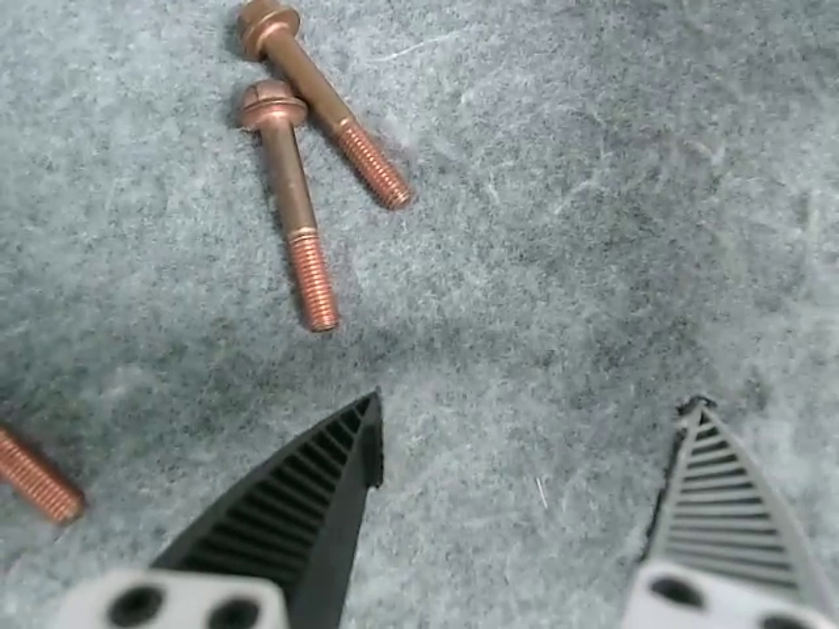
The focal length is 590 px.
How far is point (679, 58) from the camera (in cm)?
20.4
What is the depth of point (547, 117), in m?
0.196
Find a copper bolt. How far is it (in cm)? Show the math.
Location: (272, 112)
Opposite edges: (263, 82), (336, 309)
Apparent span = sqrt((336 - 263)^2 + (309 - 82)^2) = 238 px
Physical span: about 7.2 cm
Distance from the camera = focal length * physical span / apparent span = 590 * 7.2 / 238 = 17.8 cm
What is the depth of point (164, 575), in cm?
7.8
